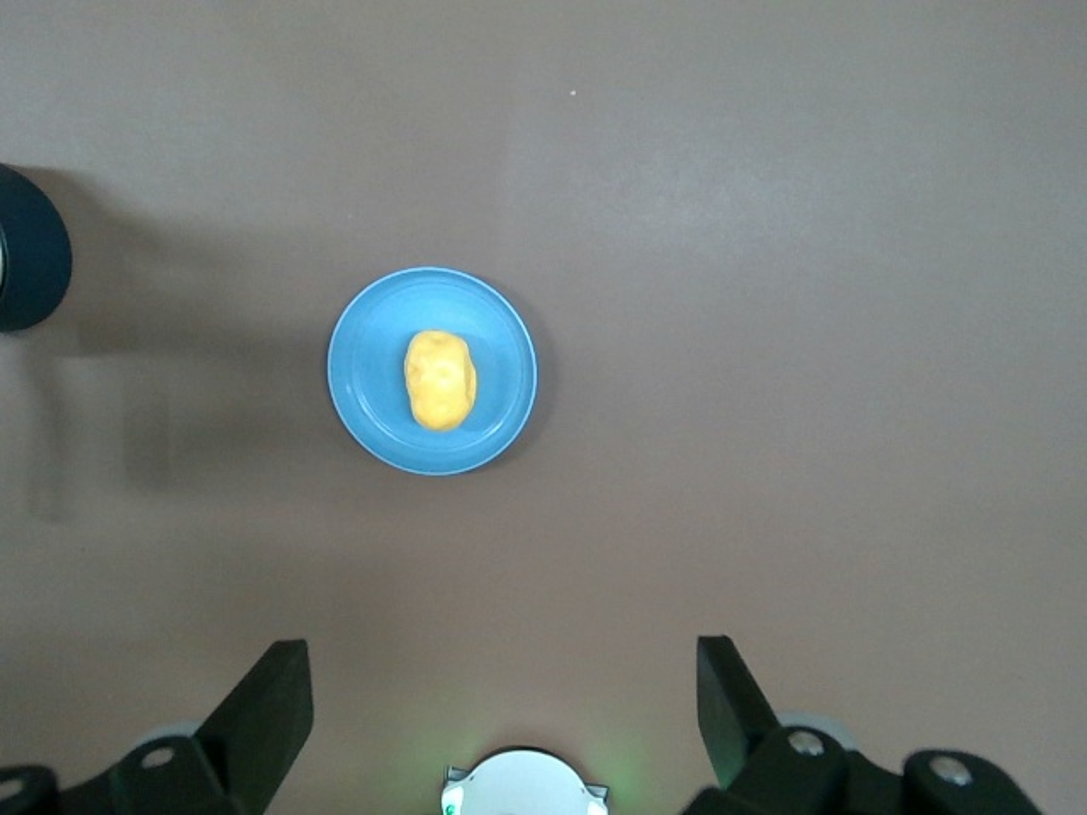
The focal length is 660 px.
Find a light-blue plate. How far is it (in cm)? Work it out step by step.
Pixel: (413, 301)
Opposite edges: (328, 370), (535, 370)
Apparent size = 535 - 328 = 207 px
Physical size ≈ 19.9 cm
Distance = focal length * physical size / apparent size = 660 * 19.9 / 207 = 63.4 cm
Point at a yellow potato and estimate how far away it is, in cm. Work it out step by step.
Pixel: (439, 372)
Opposite edges: (440, 331), (440, 430)
Apparent size = 430 - 331 = 99 px
Physical size ≈ 9.0 cm
Distance = focal length * physical size / apparent size = 660 * 9.0 / 99 = 60.0 cm
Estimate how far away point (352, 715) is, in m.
0.725
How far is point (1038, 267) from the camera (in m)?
0.596
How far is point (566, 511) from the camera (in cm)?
66.4
